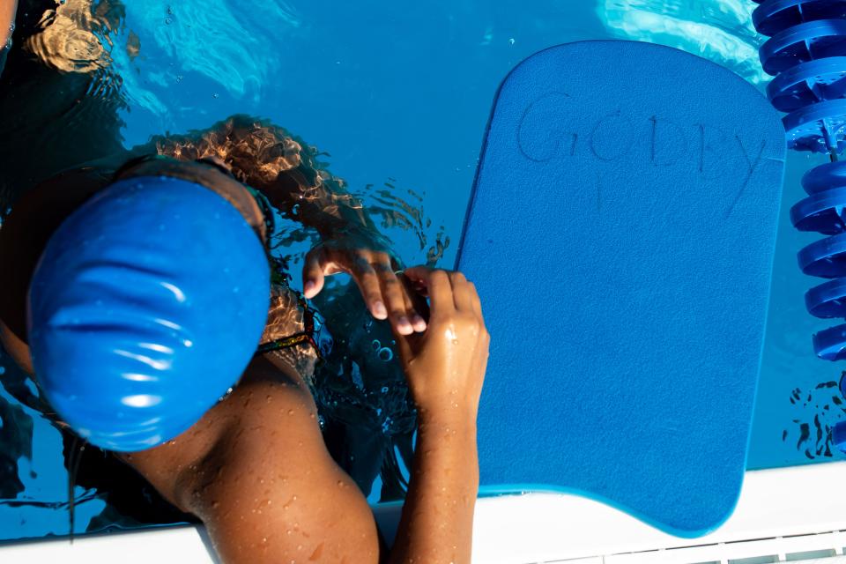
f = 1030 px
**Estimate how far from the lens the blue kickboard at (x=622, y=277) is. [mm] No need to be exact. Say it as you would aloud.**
One thousand twenty millimetres

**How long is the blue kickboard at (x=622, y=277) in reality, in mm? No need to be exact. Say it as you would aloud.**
Four hundred sixty-four millimetres

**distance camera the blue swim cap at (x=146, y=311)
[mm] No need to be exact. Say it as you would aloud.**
Six hundred eighty-one millimetres

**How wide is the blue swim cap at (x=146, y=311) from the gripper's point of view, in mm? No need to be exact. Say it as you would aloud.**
One hundred eighty-five millimetres

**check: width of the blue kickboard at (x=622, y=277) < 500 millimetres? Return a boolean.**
True

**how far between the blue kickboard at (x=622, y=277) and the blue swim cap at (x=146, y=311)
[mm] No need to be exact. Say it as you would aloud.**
Five hundred eleven millimetres

